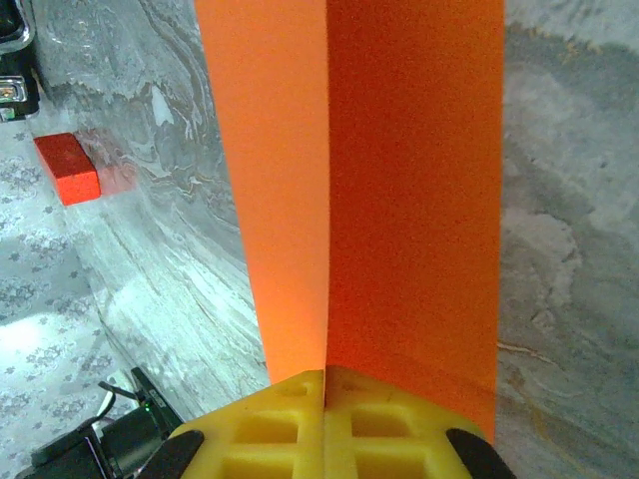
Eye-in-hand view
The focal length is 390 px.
A gripper closing on the small red block needs an opening of about 1.3 inches.
The small red block has a depth from the camera of 12.2 inches.
